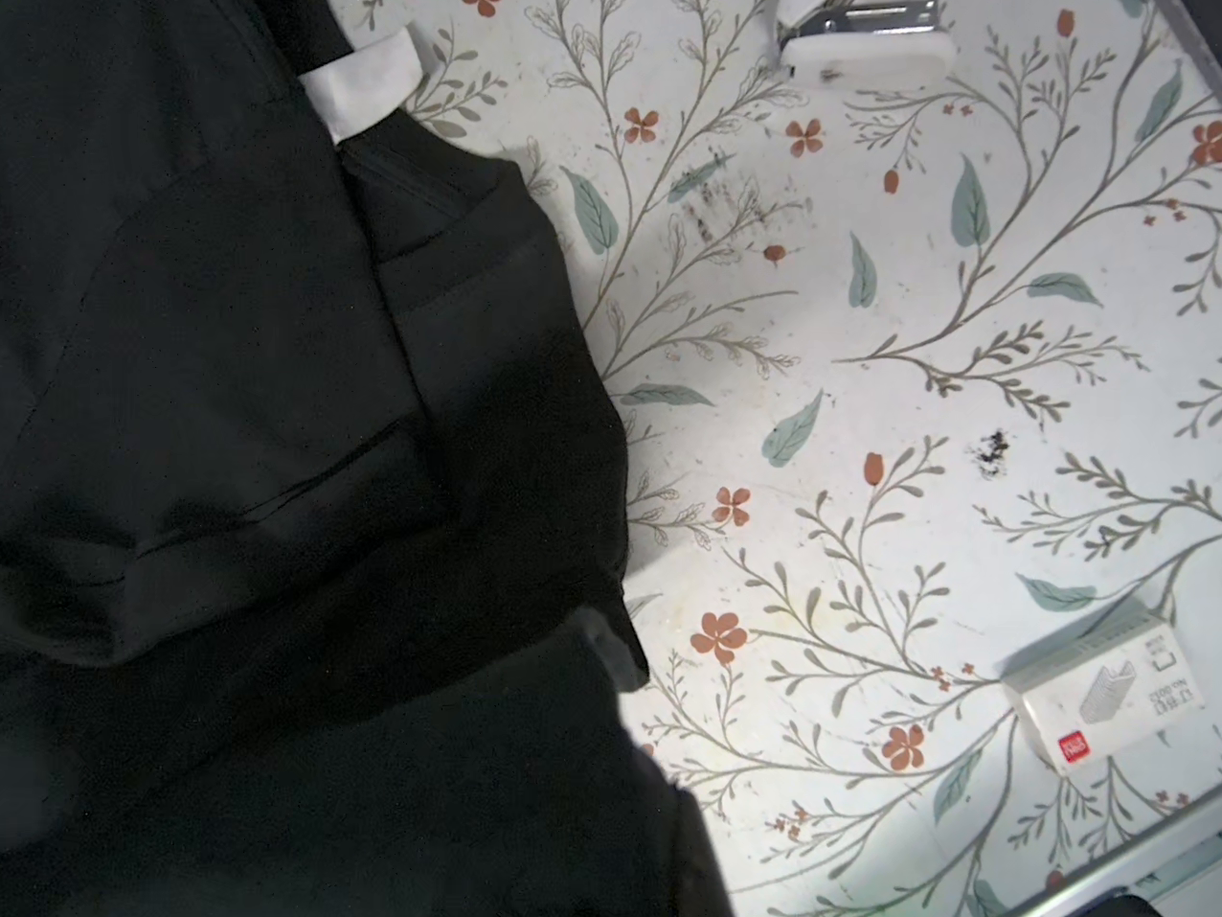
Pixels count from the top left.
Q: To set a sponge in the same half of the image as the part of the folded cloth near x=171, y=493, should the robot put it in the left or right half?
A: left
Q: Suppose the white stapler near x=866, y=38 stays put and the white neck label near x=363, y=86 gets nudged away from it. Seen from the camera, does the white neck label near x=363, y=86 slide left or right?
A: left
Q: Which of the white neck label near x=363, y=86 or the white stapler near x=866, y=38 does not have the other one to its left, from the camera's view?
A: the white neck label
